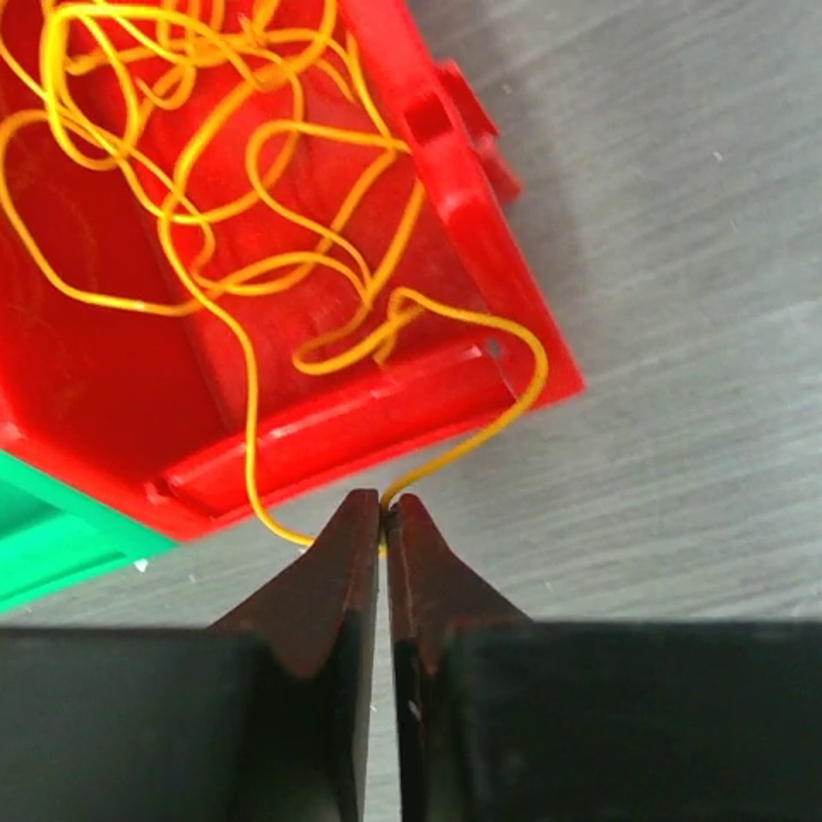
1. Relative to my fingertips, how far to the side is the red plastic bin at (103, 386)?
71 millimeters left, more or less.
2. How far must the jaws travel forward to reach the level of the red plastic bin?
46 millimeters along the approach axis.
